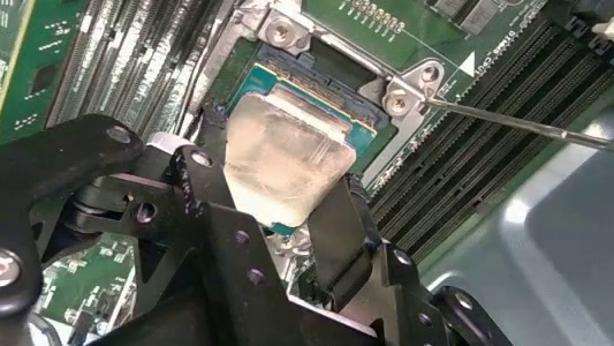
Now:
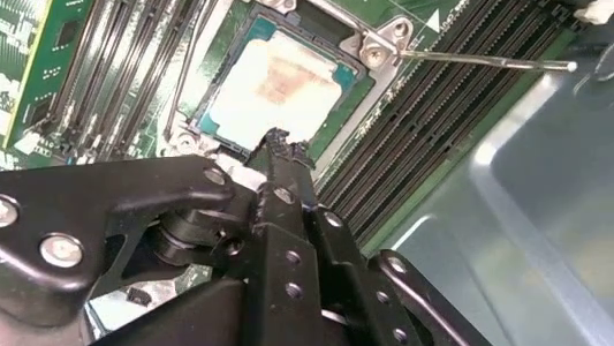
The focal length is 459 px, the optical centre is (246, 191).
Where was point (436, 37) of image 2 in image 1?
[469, 82]
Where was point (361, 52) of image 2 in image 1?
[383, 99]
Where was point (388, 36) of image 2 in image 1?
[415, 80]
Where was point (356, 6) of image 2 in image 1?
[380, 47]
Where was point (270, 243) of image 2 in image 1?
on the gripper
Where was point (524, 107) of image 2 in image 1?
[566, 160]
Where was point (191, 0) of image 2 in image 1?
[189, 38]
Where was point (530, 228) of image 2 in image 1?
[576, 309]
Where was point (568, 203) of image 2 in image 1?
out of view
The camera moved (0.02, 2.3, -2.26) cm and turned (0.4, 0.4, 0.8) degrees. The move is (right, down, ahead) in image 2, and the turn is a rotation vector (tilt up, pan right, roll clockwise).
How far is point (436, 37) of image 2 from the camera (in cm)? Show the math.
Match in image 1: (469, 82)
Lens distortion: small
Corrected for the turn = (469, 82) rotated by (-0.4, -0.4, -0.8) degrees = (463, 83)
Disparity in y = 83 - 37 = 46 px
Pixels from centre = 83 - 191 = -108 px
Depth = (focal length · move down - pixels from centre · move ahead) / disparity = (459 · 2.3 - (-108) · (-2.26)) / 46 = (1055.7 - 244.08) / 46 = 811.62 / 46 = 17.6 cm
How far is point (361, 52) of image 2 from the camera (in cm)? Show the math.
Match in image 1: (383, 99)
Lens distortion: small
Corrected for the turn = (383, 99) rotated by (-0.4, -0.4, -0.8) degrees = (378, 101)
Disparity in y = 101 - 52 = 49 px
Pixels from centre = 101 - 191 = -90 px
Depth = (focal length · move down - pixels from centre · move ahead) / disparity = (459 · 2.3 - (-90) · (-2.26)) / 49 = (1055.7 - 203.4) / 49 = 852.3 / 49 = 17.4 cm
